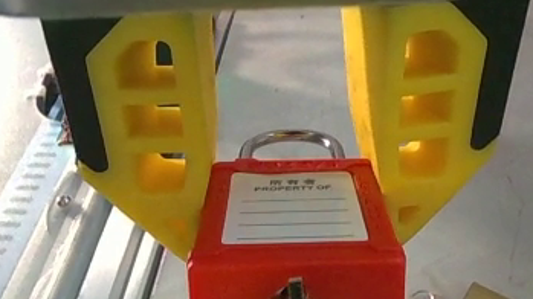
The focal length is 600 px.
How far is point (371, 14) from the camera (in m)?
0.119
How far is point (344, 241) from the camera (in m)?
0.109
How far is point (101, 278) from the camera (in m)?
0.379
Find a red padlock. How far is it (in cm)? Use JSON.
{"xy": [281, 220], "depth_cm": 11.7}
